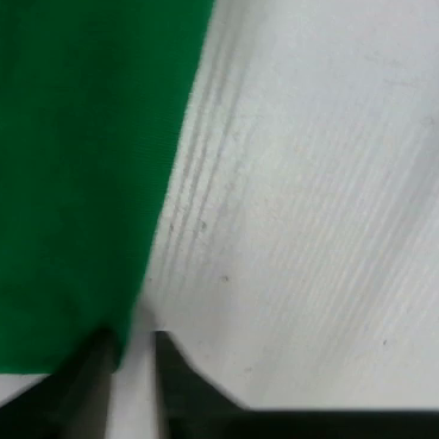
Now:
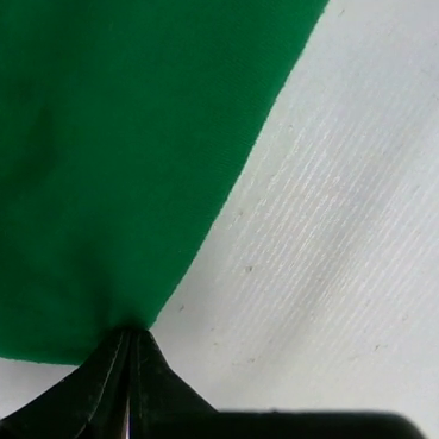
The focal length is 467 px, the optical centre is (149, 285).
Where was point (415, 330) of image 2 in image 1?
[425, 320]
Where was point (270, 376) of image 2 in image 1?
[273, 384]
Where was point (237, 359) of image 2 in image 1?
[233, 370]
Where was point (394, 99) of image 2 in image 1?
[342, 90]
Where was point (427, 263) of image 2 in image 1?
[421, 250]
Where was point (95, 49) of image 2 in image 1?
[29, 94]
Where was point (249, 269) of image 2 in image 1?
[225, 279]
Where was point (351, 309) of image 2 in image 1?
[346, 307]
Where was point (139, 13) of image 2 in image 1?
[63, 54]
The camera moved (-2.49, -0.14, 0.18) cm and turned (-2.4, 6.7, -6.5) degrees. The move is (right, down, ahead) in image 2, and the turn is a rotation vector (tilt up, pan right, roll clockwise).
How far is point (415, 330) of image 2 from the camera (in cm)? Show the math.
In image 1: (425, 320)
Lens distortion: small
Without the rotation = (425, 320) rotated by (2.4, -6.7, 6.5) degrees = (351, 325)
Disparity in x = 351 - 415 = -64 px
Pixels from centre = 351 - 149 = 202 px
Depth = (focal length * move right - pixels from centre * move ahead) / disparity = (467 * (-2.49) - 202 * 0.18) / (-64) = (-1162.83 - 36.36) / (-64) = -1199.19 / (-64) = 18.7 cm
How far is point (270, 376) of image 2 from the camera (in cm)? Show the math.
In image 1: (273, 384)
Lens distortion: small
Without the rotation = (273, 384) rotated by (2.4, -6.7, 6.5) degrees = (205, 372)
Disparity in x = 205 - 270 = -65 px
Pixels from centre = 205 - 149 = 56 px
Depth = (focal length * move right - pixels from centre * move ahead) / disparity = (467 * (-2.49) - 56 * 0.18) / (-65) = (-1162.83 - 10.08) / (-65) = -1172.91 / (-65) = 18.0 cm
